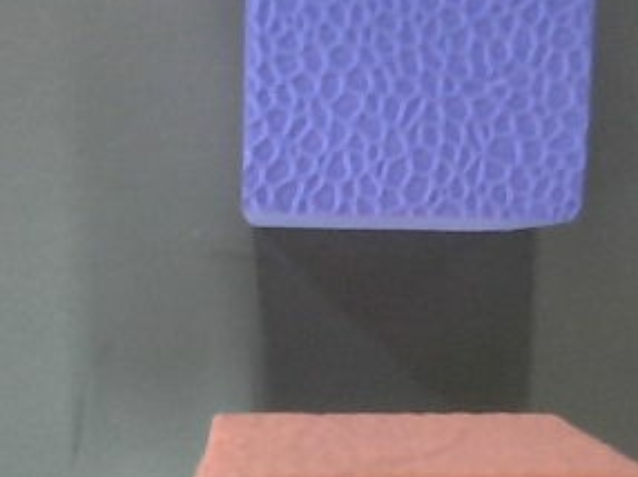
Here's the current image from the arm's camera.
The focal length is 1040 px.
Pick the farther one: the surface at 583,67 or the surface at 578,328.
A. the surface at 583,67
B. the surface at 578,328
B. the surface at 578,328
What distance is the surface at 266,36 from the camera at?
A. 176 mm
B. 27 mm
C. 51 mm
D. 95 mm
A. 176 mm
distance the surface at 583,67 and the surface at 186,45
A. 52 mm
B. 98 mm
B. 98 mm
